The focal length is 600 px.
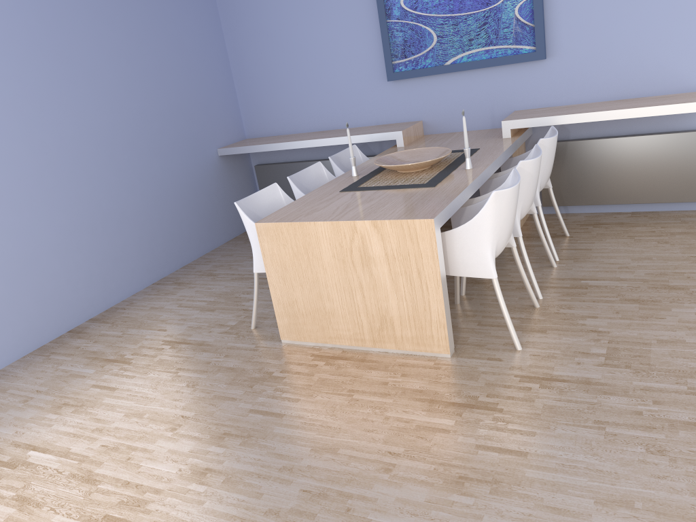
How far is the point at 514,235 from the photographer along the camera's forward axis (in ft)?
11.1

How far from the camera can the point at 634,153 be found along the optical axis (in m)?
4.33

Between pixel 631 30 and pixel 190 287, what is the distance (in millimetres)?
3640

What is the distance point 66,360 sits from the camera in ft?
12.1

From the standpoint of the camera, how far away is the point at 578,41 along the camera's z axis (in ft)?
14.1

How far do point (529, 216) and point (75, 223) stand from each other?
343 cm

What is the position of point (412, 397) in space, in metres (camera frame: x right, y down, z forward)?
(0.29, 0.61, 2.69)

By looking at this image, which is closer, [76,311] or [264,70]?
[76,311]

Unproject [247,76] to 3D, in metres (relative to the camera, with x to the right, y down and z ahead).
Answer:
(-0.93, -1.72, 5.61)

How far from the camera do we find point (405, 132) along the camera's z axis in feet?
15.4

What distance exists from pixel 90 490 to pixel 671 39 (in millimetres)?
4331

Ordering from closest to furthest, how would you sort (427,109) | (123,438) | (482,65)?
1. (123,438)
2. (482,65)
3. (427,109)

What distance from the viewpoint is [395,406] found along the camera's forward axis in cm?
266

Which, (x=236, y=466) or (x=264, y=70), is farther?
(x=264, y=70)

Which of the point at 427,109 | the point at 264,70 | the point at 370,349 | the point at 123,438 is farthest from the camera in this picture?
the point at 264,70

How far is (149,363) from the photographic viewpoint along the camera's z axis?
3464 millimetres

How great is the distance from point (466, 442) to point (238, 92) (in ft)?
14.3

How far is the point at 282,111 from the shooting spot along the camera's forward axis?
5588 mm

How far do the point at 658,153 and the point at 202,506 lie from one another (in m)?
3.79

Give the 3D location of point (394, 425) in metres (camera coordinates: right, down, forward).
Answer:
(0.19, 0.69, 2.52)

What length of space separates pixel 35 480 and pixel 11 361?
1.49 metres

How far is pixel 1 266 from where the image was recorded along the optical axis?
12.3 feet

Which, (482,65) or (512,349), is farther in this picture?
(482,65)
